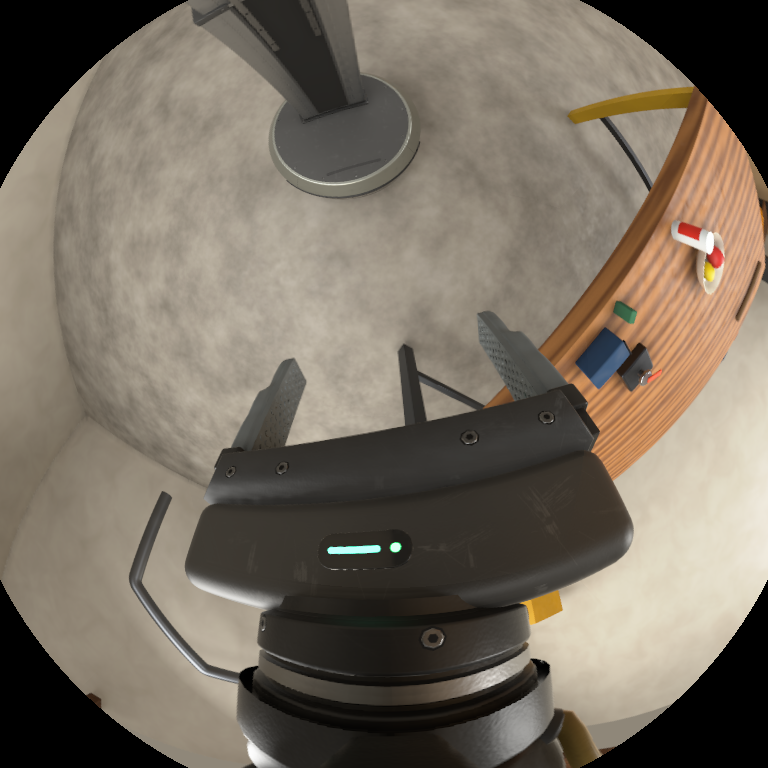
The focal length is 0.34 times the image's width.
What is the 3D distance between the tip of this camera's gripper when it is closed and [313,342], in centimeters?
126.0

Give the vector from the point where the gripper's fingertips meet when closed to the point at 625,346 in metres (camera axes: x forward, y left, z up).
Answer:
(0.171, -0.436, 0.047)

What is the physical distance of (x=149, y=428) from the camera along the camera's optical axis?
181.5 centimetres

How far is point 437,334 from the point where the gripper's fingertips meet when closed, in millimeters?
1222

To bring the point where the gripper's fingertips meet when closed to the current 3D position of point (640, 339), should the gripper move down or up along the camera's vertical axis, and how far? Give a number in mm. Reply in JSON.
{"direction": "up", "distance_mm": 79}

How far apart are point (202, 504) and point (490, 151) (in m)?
3.803

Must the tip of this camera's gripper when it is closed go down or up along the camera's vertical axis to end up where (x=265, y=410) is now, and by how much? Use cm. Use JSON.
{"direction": "down", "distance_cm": 3.4}

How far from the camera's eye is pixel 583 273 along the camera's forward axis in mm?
1057

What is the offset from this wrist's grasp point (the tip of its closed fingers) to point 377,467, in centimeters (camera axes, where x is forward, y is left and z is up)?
(-9.2, 0.3, -4.1)

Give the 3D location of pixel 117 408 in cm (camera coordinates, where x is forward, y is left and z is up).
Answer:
(166.7, 276.4, -25.4)

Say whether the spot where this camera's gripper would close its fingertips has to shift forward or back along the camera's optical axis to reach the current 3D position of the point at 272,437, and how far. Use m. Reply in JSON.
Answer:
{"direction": "back", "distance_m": 0.040}

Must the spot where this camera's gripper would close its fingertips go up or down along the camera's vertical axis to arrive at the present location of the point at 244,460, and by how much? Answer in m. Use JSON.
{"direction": "down", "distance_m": 0.045}

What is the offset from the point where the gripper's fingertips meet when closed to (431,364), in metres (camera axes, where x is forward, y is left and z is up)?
(1.278, -0.264, 0.088)

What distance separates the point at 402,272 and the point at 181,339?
139.6 centimetres

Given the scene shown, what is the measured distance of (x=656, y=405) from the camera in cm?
50.7

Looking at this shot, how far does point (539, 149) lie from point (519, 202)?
1.071 ft

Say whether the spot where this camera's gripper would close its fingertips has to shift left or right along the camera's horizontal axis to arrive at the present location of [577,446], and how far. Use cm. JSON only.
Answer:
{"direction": "right", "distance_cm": 4.3}

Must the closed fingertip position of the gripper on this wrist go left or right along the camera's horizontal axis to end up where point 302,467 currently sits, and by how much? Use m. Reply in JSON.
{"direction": "left", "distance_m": 0.023}

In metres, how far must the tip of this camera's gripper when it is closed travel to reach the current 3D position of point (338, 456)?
0.096

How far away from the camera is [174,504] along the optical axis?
202.0 centimetres
